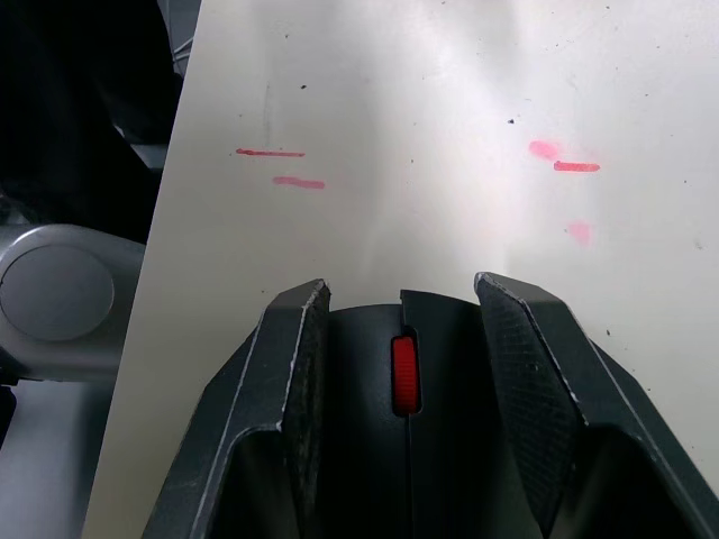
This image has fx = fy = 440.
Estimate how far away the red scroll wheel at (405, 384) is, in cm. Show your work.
Physical span ≈ 1.6 cm
Endpoints: (404, 335), (406, 415)
Span in pixels = sqrt((406 - 404)^2 + (415 - 335)^2) = 80 px
Distance from the camera = focal length * physical span / span in pixels = 440 * 1.6 / 80 = 8.8 cm
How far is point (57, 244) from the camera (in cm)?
25.8
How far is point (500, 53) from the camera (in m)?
0.145
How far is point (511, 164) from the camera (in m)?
0.131
